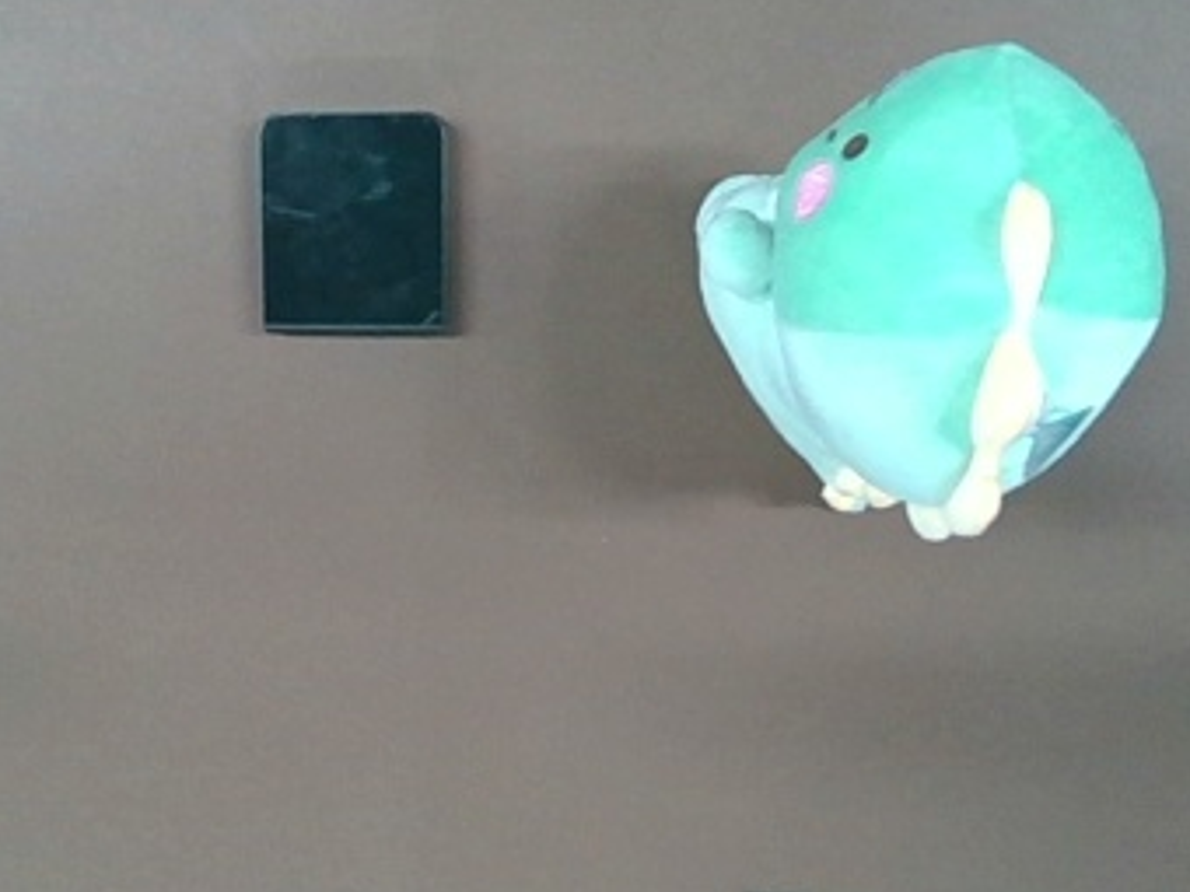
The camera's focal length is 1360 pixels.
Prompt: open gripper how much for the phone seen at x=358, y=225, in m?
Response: 0.074 metres

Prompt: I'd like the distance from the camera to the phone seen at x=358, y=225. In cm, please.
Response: 52.0 centimetres

